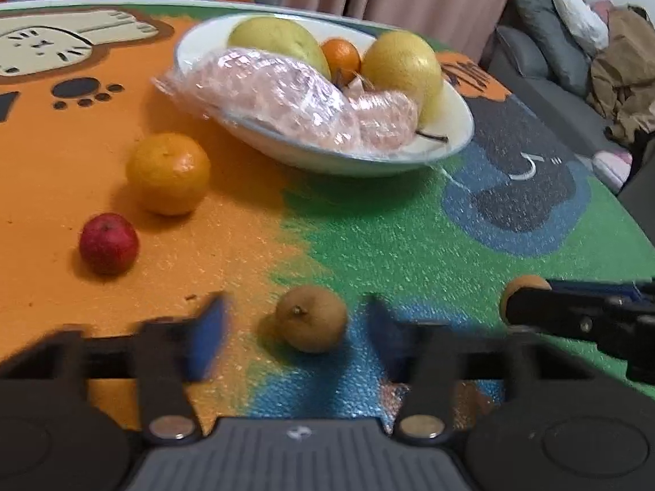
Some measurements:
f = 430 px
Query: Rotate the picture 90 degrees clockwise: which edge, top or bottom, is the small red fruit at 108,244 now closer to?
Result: top
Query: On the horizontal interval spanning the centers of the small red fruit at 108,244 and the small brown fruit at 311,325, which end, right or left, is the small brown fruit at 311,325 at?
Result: right
